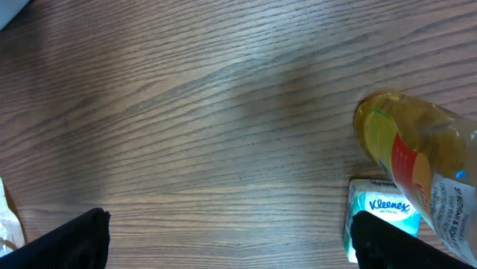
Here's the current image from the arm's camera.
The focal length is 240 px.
### What is the forward (approach-axis) distance from the jaw tips to the bottle seen at x=418, y=139? Answer in cm. Round it. Digits only.
3

### How far off is the white printed label seen at x=452, y=204 from the fingertips in each gripper direction? Answer in cm. Round it.
right by 8, then up by 1, then forward by 0

### how much to move the arm left or right and up or down so it lines up with the bottle seen at x=418, y=139
Answer in cm. Round it.
right by 9, then up by 2

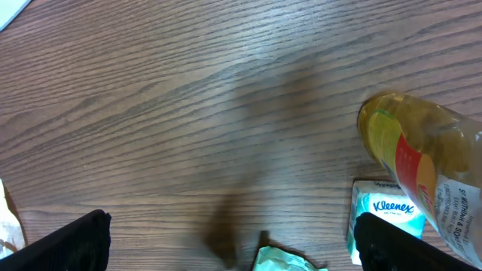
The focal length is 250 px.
### What is the forward (approach-axis) distance from the jaw tips to the bottle? Answer in cm. Round it. Digits only.
3

### How far off is the white printed label seen at x=456, y=205 from the fingertips in each gripper direction? Answer in cm. Round it.
right by 8, then up by 1, then forward by 0

### how much to move the arm left or right and up or down so it lines up with the bottle
Answer in cm. Round it.
right by 9, then up by 2

